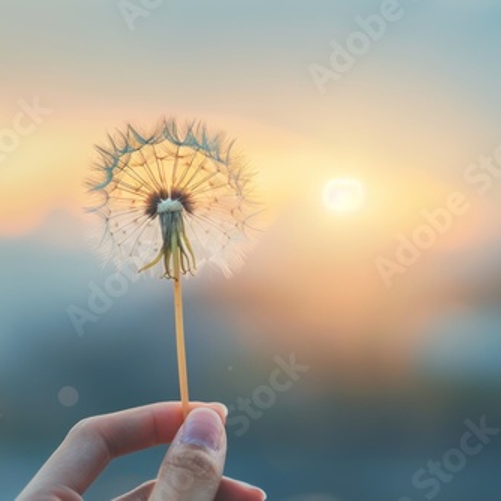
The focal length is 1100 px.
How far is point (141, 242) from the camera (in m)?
0.38
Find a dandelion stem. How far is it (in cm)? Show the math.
Pixel: (180, 335)
Edge pixels: (176, 249), (185, 416)
Apparent size = sqrt((185 - 176)**2 + (416 - 249)**2) = 167 px
Physical size ~ 5.2 cm
Distance = focal length * physical size / apparent size = 1100 * 5.2 / 167 = 34.3 cm
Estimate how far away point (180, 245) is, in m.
0.36
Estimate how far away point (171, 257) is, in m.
0.36
